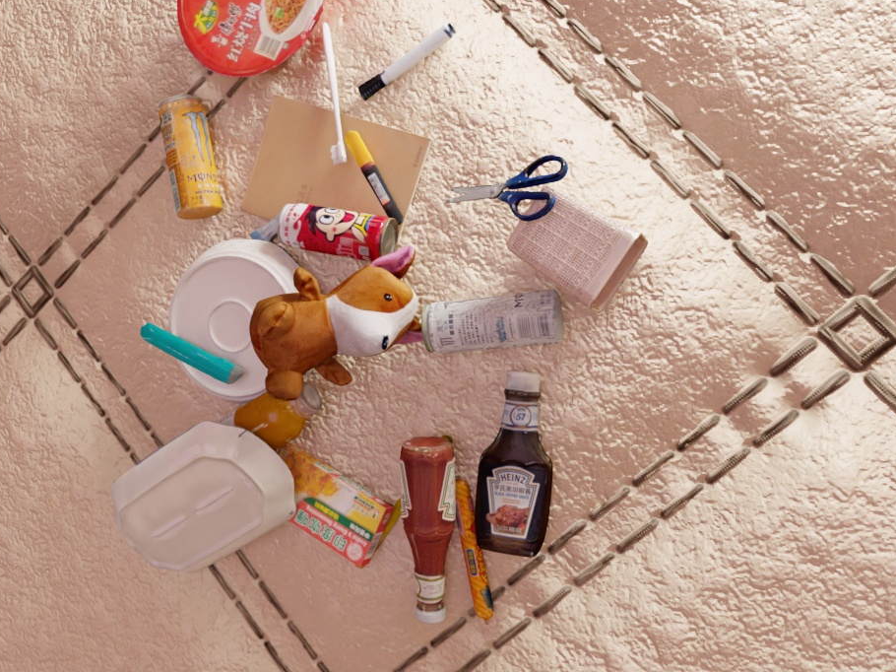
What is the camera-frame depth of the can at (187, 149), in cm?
112.2
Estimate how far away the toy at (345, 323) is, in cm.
98.6
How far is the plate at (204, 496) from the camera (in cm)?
107.0
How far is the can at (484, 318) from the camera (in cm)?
97.9
